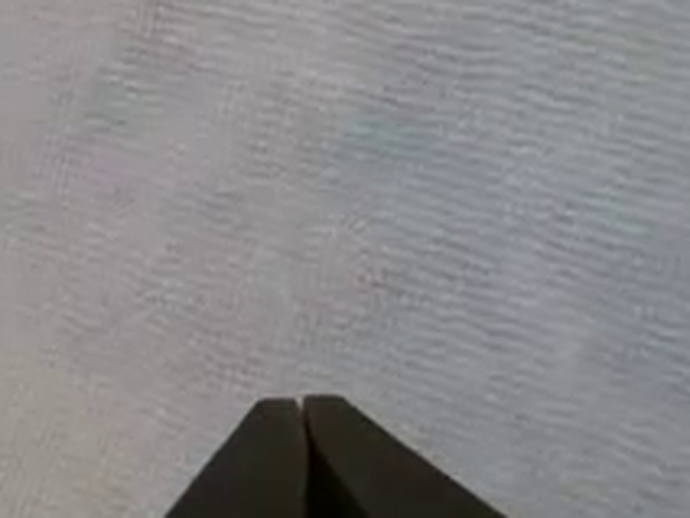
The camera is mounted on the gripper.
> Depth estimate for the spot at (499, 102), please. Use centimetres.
Close to 15.6 centimetres.
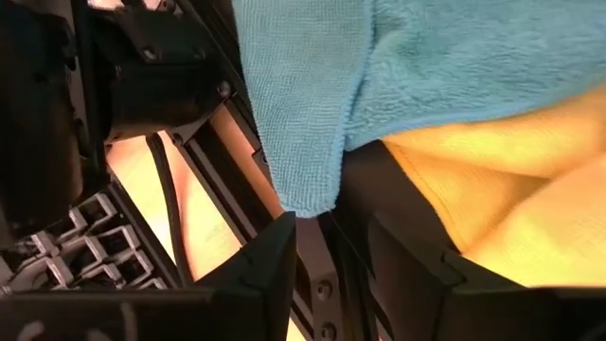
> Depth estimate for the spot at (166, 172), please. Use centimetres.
Close to 24.5 centimetres.
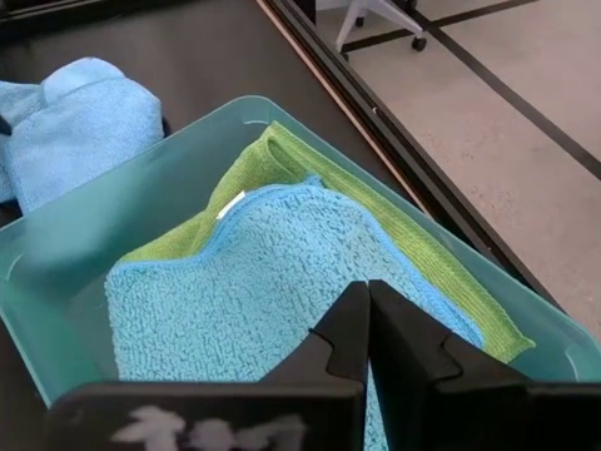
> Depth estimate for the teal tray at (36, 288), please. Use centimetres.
Close to 24.5 centimetres.
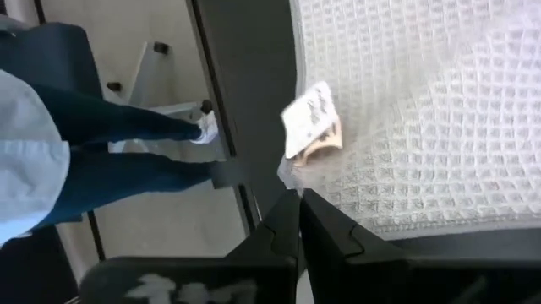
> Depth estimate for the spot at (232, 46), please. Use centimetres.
Close to 23.0 centimetres.
